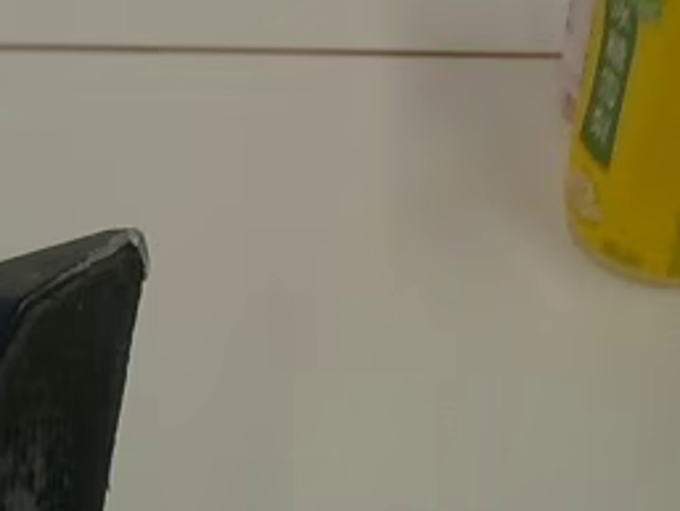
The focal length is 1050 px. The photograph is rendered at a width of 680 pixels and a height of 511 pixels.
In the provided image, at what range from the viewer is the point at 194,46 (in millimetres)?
407

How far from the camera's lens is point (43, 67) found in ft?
1.308

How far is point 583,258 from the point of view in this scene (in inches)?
12.37

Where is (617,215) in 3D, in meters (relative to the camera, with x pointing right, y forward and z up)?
(0.081, 0.299, 0.012)

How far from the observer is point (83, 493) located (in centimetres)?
8.7

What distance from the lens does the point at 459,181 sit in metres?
0.343

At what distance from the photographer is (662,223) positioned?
0.293 meters

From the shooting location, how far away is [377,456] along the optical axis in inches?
10.63

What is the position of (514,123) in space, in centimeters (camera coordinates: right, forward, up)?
(6.2, 36.2, 4.7)

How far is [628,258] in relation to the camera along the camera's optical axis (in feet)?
1.001

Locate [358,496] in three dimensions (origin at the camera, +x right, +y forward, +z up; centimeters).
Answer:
(0.5, 26.2, -5.9)

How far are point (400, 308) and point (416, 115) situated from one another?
0.304ft

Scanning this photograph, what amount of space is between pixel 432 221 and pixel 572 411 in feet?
0.270

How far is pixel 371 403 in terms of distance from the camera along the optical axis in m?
0.281
